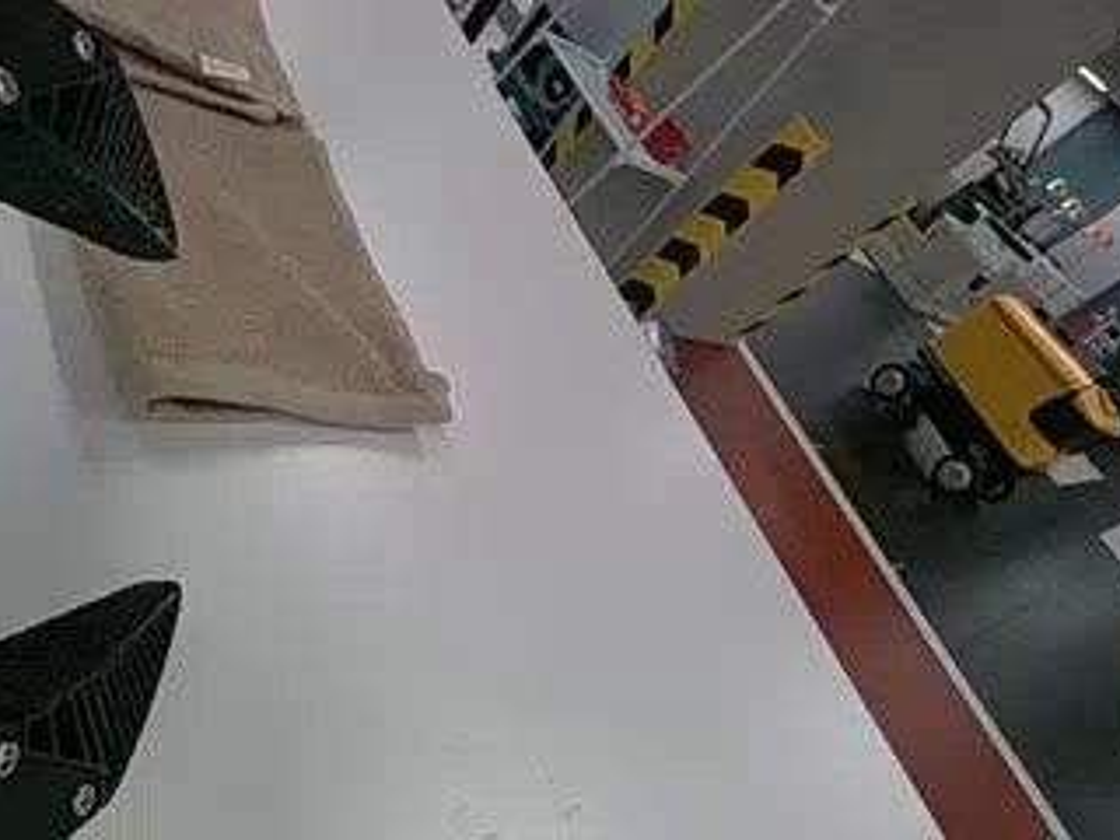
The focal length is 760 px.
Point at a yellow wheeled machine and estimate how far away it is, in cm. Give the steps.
Pixel: (1002, 404)
Opposite edges: (950, 328), (1037, 472)
Apparent size = sqrt((1037 - 950)^2 + (472 - 328)^2) = 168 px
Physical size: about 75.6 cm
Depth = focal length * physical size / apparent size = 760 * 75.6 / 168 = 342.0 cm
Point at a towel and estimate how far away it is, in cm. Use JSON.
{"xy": [257, 330], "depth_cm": 33.5}
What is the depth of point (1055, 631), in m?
3.468
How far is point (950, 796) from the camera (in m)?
2.122
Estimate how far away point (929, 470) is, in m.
3.757
